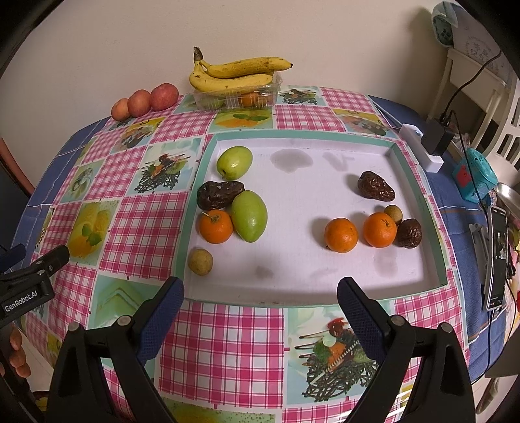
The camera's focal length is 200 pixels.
(1) Width across the round green fruit @ (235, 162), please. I need it in cm. Just the number.
Solution: 4.8
(2) Which of the round green fruit @ (235, 162) and the small tan fruit @ (201, 262) is at the greater distance from the camera?
Solution: round green fruit
(3) Which is farther out, the dark wrinkled fruit @ (218, 194) or the counter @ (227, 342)?
Solution: dark wrinkled fruit
(4) closer one? the white tray / the oval green fruit @ (249, 215)
Solution: oval green fruit
